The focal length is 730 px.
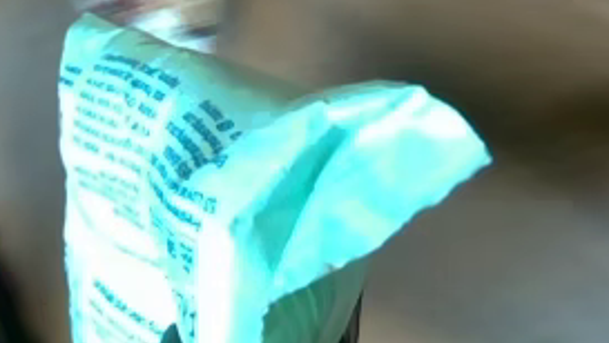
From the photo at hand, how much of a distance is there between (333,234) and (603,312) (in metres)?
0.09

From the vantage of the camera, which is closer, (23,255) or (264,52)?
(264,52)

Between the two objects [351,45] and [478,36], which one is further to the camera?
[351,45]

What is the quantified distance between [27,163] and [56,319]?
92mm

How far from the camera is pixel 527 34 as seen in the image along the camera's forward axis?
14.9 cm

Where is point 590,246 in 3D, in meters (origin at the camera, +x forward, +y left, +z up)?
(0.146, -0.056, -0.014)

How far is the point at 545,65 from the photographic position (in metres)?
0.15

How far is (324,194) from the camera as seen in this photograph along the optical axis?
0.260 ft

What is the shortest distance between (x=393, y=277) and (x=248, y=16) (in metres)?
0.09

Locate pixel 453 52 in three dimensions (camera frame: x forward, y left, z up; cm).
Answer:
(16.5, -3.4, 2.7)

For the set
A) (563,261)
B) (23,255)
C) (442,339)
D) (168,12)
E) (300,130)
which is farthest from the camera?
(23,255)

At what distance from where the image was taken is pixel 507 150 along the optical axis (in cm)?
15.7

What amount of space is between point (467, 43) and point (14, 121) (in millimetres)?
348

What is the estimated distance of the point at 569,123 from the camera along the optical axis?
0.476ft

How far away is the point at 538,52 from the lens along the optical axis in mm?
148

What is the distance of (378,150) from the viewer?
8.0cm

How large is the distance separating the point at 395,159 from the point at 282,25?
5.52 inches

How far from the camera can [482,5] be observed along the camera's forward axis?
0.512 ft

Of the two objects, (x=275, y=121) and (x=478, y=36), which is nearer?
(x=275, y=121)

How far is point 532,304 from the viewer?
0.16 meters

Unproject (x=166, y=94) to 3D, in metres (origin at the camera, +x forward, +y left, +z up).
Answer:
(0.093, 0.018, 0.010)

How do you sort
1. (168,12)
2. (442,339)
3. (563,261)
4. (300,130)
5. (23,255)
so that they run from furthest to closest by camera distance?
1. (23,255)
2. (168,12)
3. (442,339)
4. (563,261)
5. (300,130)

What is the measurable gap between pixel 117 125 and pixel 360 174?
38mm
